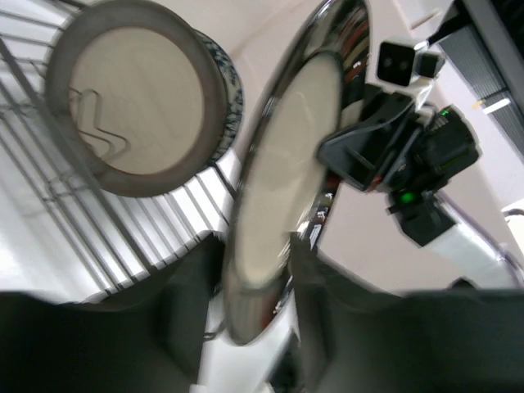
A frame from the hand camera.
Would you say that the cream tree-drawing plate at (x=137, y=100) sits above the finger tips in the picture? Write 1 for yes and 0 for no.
1.

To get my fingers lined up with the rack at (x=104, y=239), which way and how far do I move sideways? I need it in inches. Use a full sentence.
With respect to the gripper tips, the lateral displacement of the rack at (x=104, y=239) is 7.6 inches to the left.

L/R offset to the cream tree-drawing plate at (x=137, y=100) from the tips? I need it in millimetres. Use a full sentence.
Centering the tool tip on the cream tree-drawing plate at (x=137, y=100) calls for a sideways translation of 148 millimetres to the left.

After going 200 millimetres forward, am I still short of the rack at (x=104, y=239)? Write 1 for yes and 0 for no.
0

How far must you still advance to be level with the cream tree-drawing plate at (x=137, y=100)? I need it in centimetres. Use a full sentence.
Along the gripper's pointing direction, the cream tree-drawing plate at (x=137, y=100) lies ahead of the fingertips by 25.9 centimetres.

